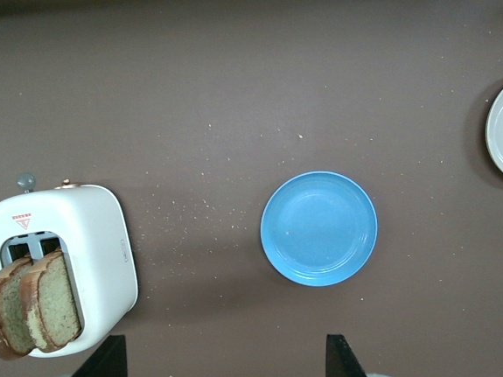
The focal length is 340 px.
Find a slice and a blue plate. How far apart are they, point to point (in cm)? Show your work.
Slice: pixel (48, 305), depth ≈ 38.6 cm
Blue plate: pixel (318, 220), depth ≈ 58.9 cm
Gap across the image ≈ 36.4 cm
Depth gap = 58.9 − 38.6 = 20.3 cm
Distance = √(gap across the image² + depth gap²) = √(36.4² + 20.3²) = 41.7 cm
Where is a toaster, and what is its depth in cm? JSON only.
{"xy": [77, 218], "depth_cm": 43.7}
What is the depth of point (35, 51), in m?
0.553
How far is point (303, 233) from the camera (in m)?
0.592
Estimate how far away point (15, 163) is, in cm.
57.4
